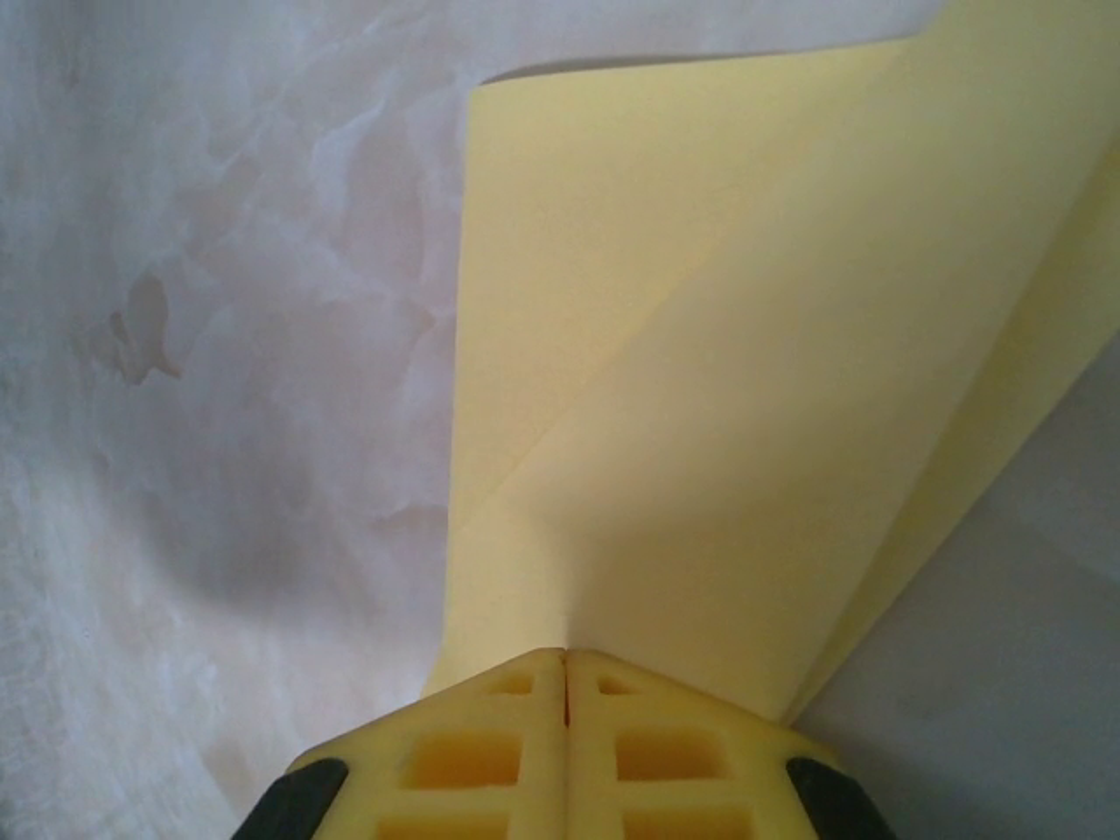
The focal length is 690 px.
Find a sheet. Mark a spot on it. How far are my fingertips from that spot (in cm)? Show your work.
Where the fingertips would meet: pixel (564, 687), depth ≈ 9.3 cm
Sheet: pixel (700, 387), depth ≈ 7.6 cm
Forward = object depth - fingertip depth = 7.6 - 9.3 = -1.7 cm
Right of the fingertips ≈ 1.5 cm
Down from the fingertips ≈ -4.0 cm
Distance = √(forward² + right² + down²) = √((-1.7)² + 1.5² + (-4.0)²) = 4.6 cm
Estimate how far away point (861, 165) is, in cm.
6.4
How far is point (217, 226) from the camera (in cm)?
14.5
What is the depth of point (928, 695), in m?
0.066
